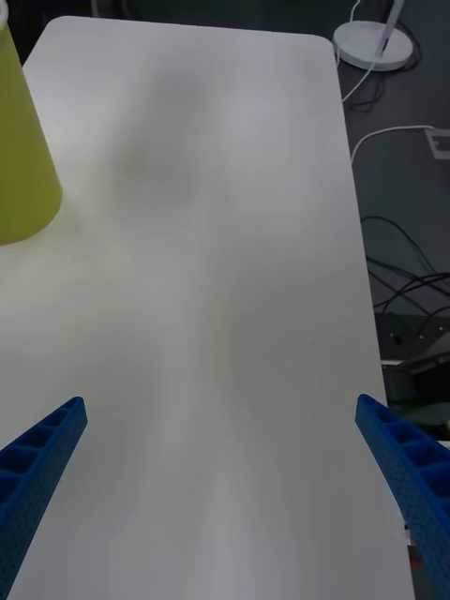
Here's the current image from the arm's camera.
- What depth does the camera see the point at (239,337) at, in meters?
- 0.442 m
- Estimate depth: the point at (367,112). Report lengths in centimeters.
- 197.8 cm
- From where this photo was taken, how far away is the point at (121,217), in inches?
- 20.7 in
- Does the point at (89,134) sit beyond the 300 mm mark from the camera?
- yes
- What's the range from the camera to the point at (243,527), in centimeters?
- 34.6 cm
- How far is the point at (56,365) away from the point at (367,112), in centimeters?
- 213.7 cm
